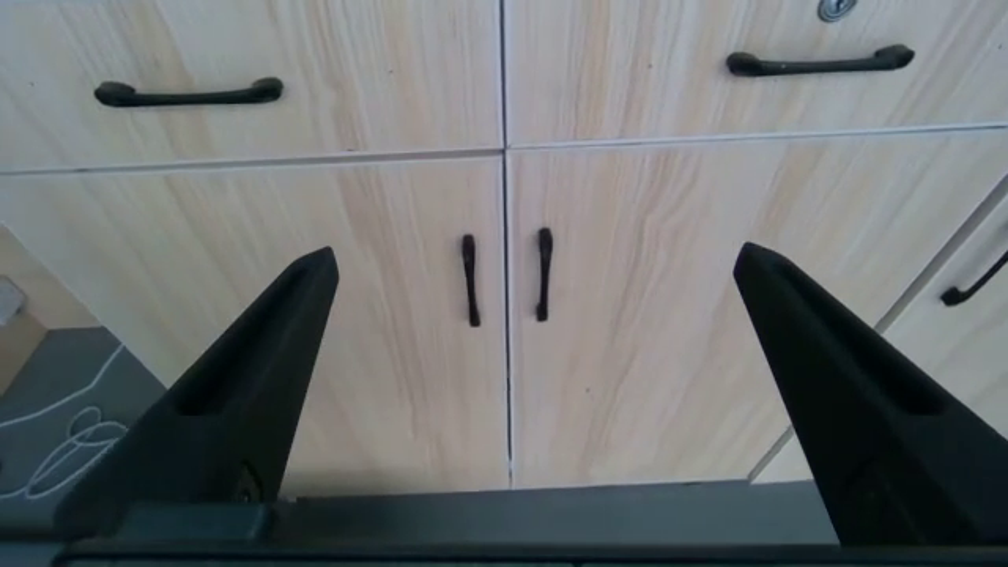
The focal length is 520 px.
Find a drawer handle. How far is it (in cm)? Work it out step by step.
Pixel: (893, 55)
Edges: (726, 65), (914, 56)
Size in pixels = √((914 - 726)² + (65 - 56)²) = 188 px
Actual size ≈ 14.3 cm
Depth = focal length · actual size / size in pixels = 520 · 14.3 / 188 = 39.6 cm
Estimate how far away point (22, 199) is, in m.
0.445
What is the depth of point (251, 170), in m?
0.435
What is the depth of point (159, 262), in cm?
51.8
